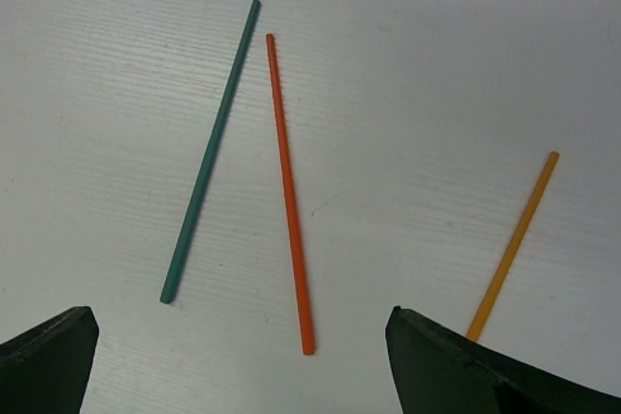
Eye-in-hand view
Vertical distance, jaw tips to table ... 15 cm
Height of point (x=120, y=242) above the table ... 0 cm
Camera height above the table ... 29 cm
